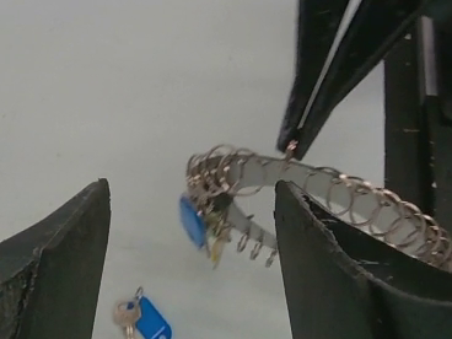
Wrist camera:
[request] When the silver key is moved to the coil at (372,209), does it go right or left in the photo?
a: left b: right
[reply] b: right
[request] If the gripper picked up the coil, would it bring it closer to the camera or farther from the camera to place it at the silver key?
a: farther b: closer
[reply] a: farther
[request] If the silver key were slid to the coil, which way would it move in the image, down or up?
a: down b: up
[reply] b: up
